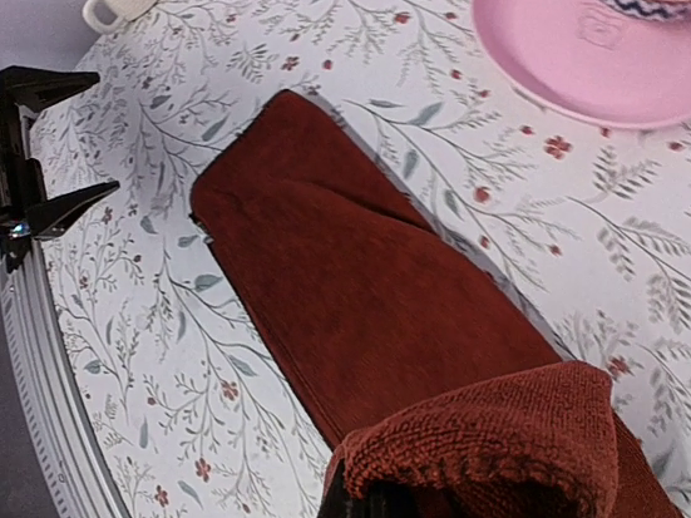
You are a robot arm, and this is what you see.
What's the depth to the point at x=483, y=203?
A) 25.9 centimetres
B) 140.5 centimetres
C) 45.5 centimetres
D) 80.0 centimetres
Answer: A
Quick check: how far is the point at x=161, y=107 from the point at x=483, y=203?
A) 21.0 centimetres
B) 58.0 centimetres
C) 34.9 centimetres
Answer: C
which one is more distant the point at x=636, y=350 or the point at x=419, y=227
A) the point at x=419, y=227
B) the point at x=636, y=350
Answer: A
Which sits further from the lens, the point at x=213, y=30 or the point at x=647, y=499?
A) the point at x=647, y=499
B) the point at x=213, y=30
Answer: B
